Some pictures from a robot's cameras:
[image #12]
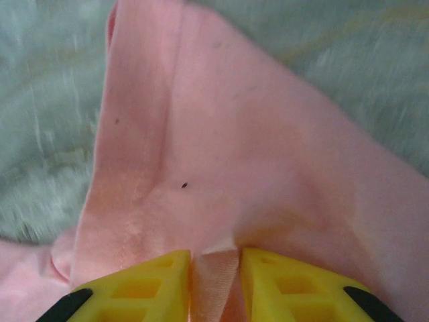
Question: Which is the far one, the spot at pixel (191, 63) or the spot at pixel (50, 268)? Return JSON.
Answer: {"answer": "spot at pixel (50, 268)"}

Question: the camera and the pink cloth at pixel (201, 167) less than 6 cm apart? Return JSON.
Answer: {"answer": false}

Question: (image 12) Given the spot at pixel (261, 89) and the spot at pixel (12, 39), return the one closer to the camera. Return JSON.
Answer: {"answer": "spot at pixel (261, 89)"}

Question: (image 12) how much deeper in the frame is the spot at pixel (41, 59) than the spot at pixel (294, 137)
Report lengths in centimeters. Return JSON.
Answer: {"answer_cm": 6}

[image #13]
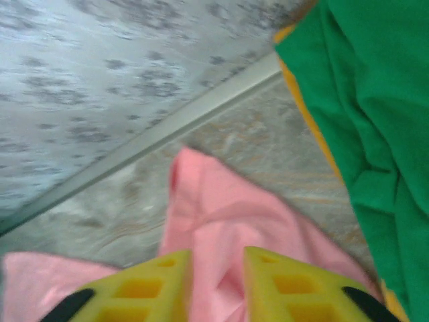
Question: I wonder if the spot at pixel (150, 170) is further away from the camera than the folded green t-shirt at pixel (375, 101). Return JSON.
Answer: {"answer": true}

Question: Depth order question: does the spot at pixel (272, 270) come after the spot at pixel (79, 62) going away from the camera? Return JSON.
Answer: {"answer": false}

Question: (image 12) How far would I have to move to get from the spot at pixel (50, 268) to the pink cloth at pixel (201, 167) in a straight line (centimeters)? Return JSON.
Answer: {"answer_cm": 12}

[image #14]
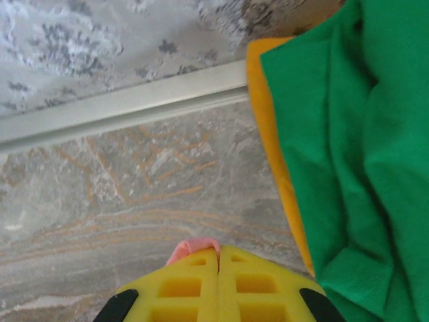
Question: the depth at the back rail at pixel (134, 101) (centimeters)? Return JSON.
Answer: {"answer_cm": 20}

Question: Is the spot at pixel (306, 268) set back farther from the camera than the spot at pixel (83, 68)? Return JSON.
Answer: {"answer": false}

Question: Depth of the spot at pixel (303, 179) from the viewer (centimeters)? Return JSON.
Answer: {"answer_cm": 13}

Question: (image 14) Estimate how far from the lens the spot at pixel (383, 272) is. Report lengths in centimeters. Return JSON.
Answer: {"answer_cm": 10}

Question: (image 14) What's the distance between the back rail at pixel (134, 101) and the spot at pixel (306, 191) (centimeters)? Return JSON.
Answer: {"answer_cm": 14}

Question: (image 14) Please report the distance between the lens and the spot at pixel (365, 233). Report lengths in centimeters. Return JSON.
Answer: {"answer_cm": 11}

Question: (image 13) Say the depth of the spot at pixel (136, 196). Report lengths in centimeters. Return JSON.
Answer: {"answer_cm": 29}

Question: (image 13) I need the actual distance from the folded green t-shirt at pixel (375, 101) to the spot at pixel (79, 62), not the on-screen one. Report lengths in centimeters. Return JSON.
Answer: {"answer_cm": 20}

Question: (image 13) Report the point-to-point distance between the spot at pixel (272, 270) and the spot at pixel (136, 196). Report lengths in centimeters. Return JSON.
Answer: {"answer_cm": 25}

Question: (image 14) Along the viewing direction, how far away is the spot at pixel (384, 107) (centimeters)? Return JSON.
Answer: {"answer_cm": 10}

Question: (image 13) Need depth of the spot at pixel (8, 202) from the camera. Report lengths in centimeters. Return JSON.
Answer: {"answer_cm": 44}

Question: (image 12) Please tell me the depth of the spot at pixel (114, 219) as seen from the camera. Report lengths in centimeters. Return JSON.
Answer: {"answer_cm": 11}

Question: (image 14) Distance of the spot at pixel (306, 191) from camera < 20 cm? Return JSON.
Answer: {"answer": true}

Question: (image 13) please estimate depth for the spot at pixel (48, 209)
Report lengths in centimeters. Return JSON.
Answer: {"answer_cm": 43}

